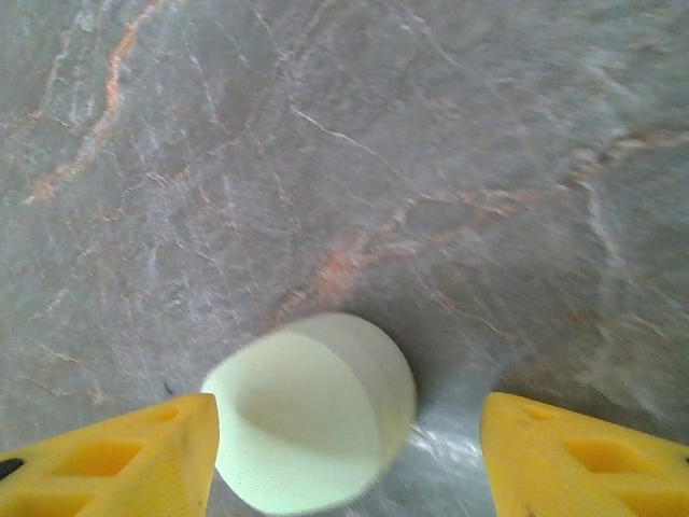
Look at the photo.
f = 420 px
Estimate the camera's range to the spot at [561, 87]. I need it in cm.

7.7

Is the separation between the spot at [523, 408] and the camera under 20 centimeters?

Yes.

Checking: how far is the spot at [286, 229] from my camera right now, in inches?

4.6

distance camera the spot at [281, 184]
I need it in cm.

11.6

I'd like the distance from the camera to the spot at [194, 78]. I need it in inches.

5.1

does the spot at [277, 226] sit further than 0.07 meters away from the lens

Yes.

